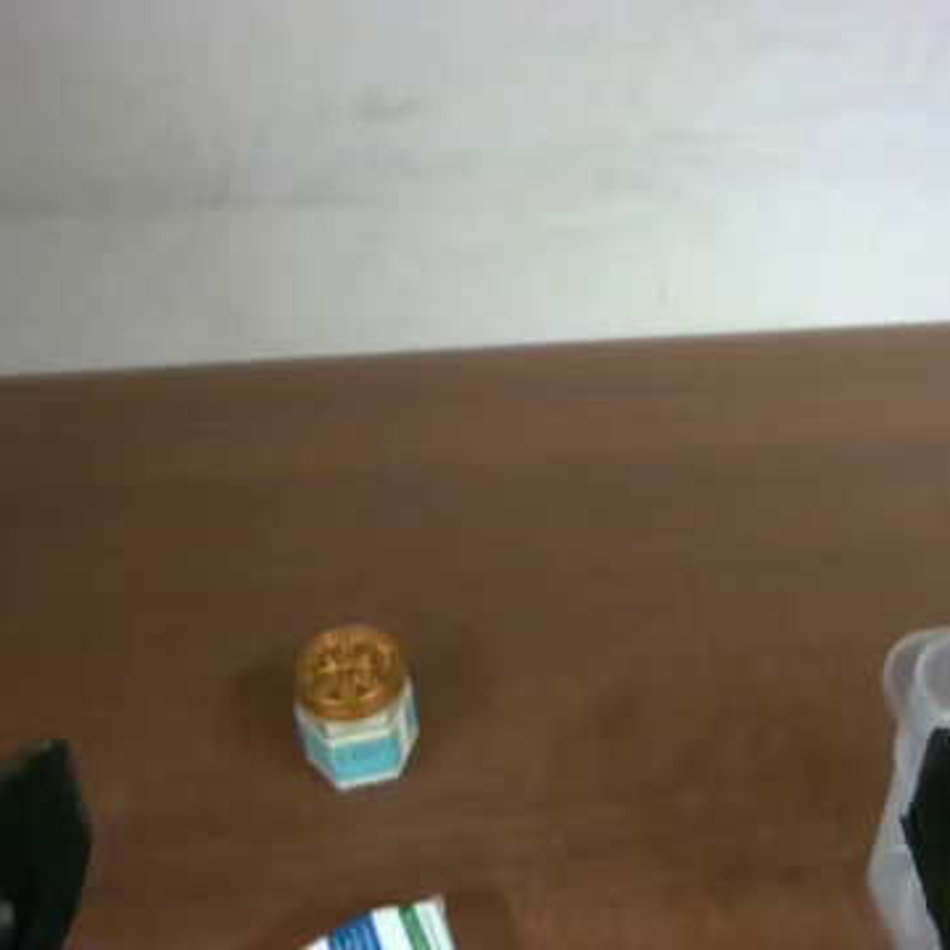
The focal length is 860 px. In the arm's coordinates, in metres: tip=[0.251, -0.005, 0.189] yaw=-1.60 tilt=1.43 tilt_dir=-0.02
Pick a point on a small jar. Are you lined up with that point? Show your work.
Small jar: at (357, 711)
Spot straight below the gripper: below the picture
Offset right in the picture ≈ -0.056 m
Offset up in the picture ≈ 0.142 m
Picture right, in the arm's axes = (cos(yaw), sin(yaw)) = (cos(-1.60), sin(-1.60)) = (-0.029, -1.000)
Picture up, in the arm's axes = (-sin(yaw), cos(yaw)) = (1.000, -0.029)
Move = offset right * picture right + offset up * picture up = -0.056 * (-0.029, -1.000) + 0.142 * (1.000, -0.029) = (0.144, 0.052) m
New position = tip + move = (0.251, -0.005) + (0.144, 0.052) = (0.395, 0.047) m
Length of the move = sqrt(0.144^2 + 0.052^2) = 0.153 m
Lined up (within 0.02 m)? 0.153 >= 0.02, so no
